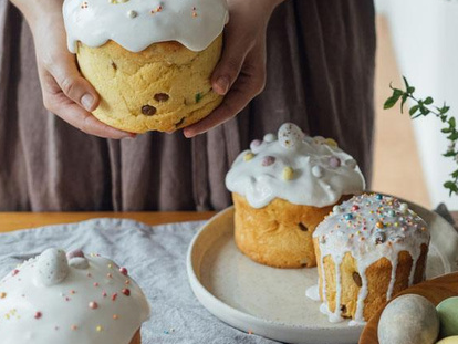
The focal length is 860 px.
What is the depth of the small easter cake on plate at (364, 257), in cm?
107.0
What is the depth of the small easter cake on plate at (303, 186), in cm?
119.5
